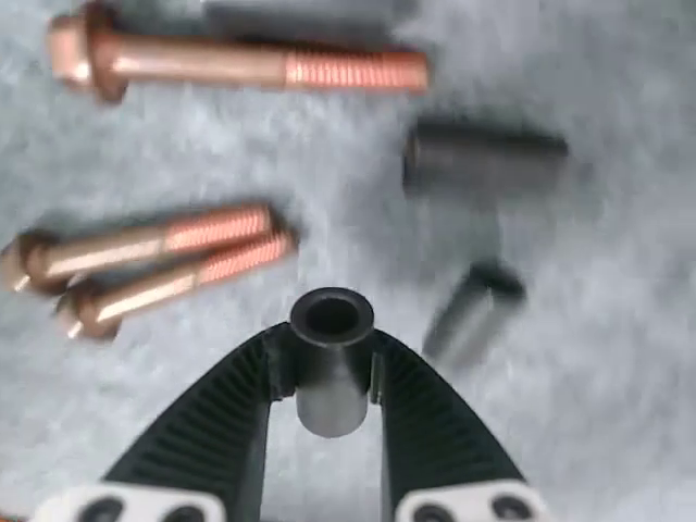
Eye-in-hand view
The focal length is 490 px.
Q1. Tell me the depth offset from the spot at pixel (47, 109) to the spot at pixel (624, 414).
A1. Around 65 mm deeper.

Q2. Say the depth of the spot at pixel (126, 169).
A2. 128 mm.

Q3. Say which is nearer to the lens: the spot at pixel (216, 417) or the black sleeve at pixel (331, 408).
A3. The spot at pixel (216, 417) is closer.

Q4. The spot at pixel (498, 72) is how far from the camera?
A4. It's 109 mm away.

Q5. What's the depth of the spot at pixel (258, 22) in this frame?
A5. It's about 104 mm away.

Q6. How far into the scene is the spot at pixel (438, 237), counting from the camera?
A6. That's 138 mm.

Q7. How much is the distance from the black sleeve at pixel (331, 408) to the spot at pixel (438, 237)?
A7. About 55 mm, straight-line.

